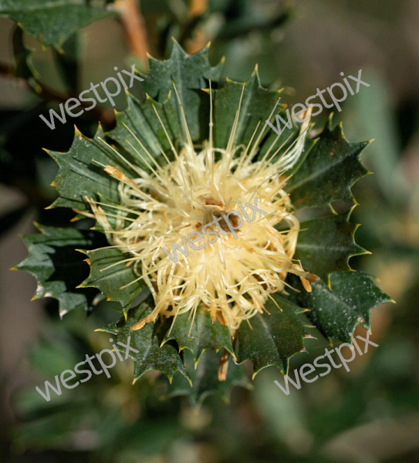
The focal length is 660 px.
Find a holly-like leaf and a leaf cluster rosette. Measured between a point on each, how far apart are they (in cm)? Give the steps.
Holly-like leaf: pixel (340, 303), depth: about 15.3 cm
Leaf cluster rosette: pixel (175, 199), depth: about 15.4 cm
Gap across the image: about 4.5 cm
Depth gap = 15.4 - 15.3 = 0.1 cm
Total distance = sqrt(gap across the image^2 + depth gap^2) = sqrt(4.5^2 + 0.1^2) = 4.5 cm
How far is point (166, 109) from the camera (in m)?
0.15
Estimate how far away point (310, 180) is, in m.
0.15
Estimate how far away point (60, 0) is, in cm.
17.8
